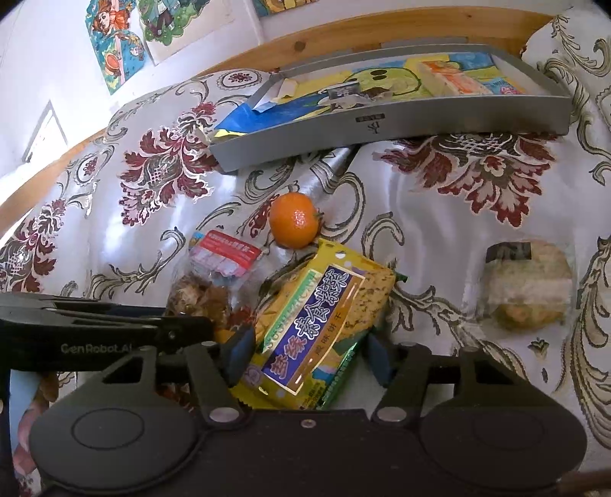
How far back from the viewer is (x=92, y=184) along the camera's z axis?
32.7 cm

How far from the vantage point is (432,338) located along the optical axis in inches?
5.41

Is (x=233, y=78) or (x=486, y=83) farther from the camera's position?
(x=233, y=78)

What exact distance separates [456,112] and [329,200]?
0.402 ft

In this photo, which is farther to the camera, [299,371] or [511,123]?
[511,123]

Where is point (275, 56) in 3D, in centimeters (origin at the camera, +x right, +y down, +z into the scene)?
(-5.8, -35.5, 39.4)

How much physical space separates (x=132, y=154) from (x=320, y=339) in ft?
1.153

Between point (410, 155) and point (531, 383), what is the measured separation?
17.9 centimetres

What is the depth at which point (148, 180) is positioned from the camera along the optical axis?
0.984ft

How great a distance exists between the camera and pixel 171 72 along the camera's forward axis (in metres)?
0.519

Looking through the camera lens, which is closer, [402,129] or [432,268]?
[432,268]

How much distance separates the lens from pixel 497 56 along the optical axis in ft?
0.816

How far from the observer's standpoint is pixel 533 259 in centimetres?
11.3

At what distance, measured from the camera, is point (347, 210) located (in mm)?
190

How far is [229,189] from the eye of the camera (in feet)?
0.969

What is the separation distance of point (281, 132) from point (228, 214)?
9.8 cm

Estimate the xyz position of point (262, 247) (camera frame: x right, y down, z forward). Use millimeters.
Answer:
(-33, -11, 201)
